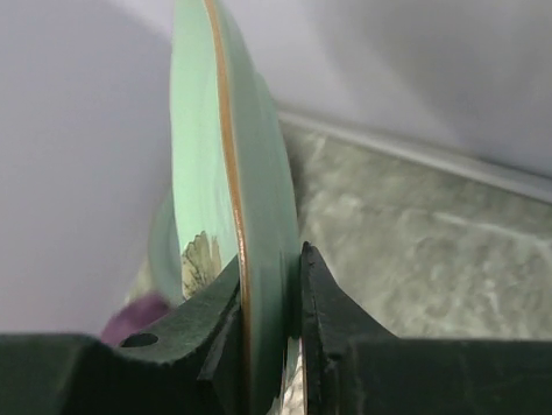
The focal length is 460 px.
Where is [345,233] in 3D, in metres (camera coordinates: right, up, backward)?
(0.073, -0.027, -0.478)

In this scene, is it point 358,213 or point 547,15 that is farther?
point 358,213

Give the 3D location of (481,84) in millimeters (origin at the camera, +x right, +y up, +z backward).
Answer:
(140, 84, -304)

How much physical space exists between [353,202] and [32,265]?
428mm

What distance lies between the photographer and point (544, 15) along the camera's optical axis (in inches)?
8.20

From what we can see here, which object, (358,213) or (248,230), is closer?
(248,230)

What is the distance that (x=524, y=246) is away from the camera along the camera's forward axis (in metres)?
0.361

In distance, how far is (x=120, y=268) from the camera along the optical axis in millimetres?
692

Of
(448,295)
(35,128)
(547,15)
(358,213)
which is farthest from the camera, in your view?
(35,128)

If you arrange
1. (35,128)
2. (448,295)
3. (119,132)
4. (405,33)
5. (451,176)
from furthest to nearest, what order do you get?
(119,132) → (35,128) → (451,176) → (448,295) → (405,33)

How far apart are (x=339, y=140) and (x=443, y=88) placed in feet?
0.660

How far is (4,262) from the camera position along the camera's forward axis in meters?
0.588

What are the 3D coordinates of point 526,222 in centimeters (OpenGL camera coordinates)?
(20.7, -1.2, -36.6)

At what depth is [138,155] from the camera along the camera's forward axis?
0.648m

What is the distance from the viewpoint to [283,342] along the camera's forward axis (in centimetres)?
12.0

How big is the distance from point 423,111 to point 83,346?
1.340 feet

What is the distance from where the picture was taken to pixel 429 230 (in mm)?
420

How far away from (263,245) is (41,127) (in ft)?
1.754

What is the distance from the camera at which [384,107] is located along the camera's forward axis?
446mm

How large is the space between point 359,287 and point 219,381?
387 millimetres

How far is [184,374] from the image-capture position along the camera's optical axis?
5.5cm

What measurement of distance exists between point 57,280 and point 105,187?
0.144 metres

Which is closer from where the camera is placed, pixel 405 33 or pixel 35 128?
pixel 405 33
